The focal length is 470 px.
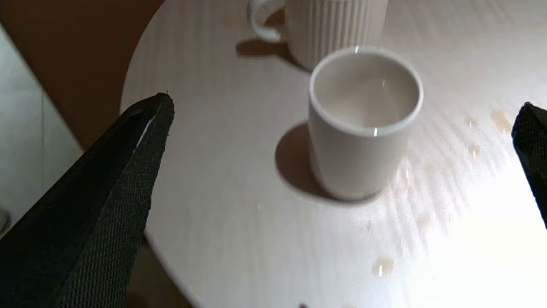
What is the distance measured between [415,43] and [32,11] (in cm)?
48.1

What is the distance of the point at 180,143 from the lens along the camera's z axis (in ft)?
1.322

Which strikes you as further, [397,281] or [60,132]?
[60,132]

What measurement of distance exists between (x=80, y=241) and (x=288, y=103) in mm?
353

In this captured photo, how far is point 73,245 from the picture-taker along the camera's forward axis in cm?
7.4

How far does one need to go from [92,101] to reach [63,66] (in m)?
0.084

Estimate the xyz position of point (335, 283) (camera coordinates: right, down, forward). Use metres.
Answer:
(0.044, 0.091, 0.330)

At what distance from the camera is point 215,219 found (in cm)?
36.2

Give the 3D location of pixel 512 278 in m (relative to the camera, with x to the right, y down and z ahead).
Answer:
(0.170, 0.089, 0.323)

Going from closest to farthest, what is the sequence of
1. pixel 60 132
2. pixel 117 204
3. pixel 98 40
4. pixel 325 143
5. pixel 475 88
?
pixel 117 204, pixel 325 143, pixel 475 88, pixel 98 40, pixel 60 132

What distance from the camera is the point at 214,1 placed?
1.649 feet

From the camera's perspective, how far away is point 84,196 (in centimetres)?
8.4

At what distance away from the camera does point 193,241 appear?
0.353m

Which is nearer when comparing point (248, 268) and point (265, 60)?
point (248, 268)

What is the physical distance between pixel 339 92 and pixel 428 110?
0.115 meters

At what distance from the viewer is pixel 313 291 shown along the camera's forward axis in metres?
0.328

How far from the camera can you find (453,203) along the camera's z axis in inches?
14.07

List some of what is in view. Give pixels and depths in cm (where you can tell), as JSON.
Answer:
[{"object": "round white table", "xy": [524, 214], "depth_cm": 34.8}, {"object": "plain cup", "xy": [363, 121]}]
